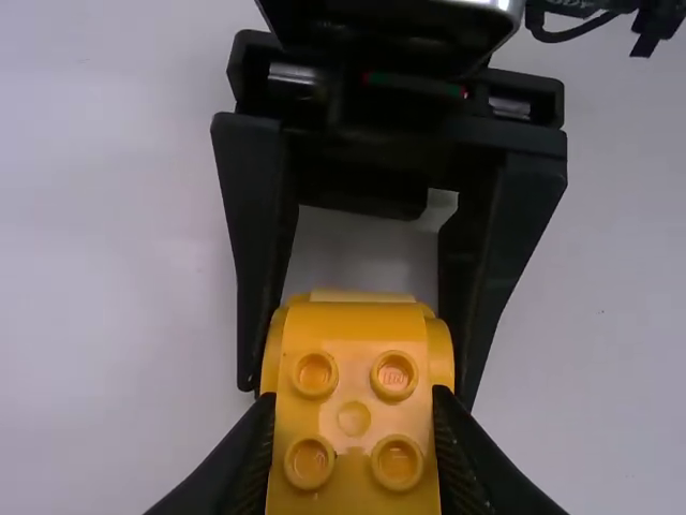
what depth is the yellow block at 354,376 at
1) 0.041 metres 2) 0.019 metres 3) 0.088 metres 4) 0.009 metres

3

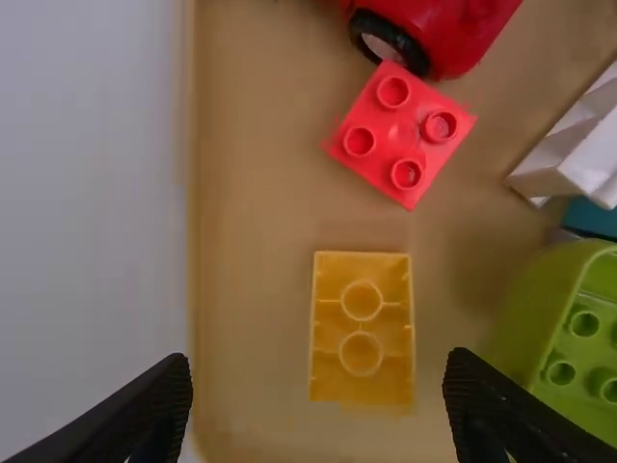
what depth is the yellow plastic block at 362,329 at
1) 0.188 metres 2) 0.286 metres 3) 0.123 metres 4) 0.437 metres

3

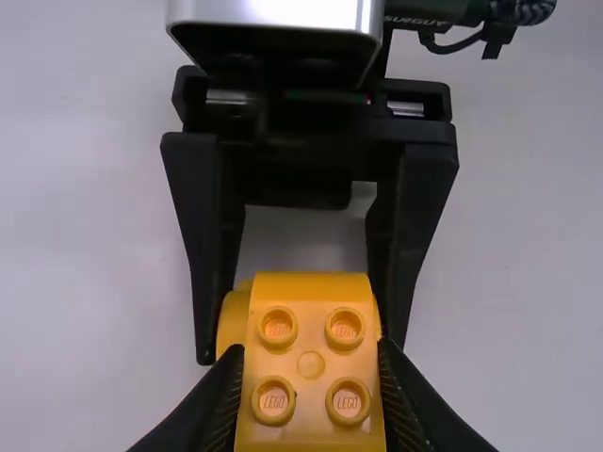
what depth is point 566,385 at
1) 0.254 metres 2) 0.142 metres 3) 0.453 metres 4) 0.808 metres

2

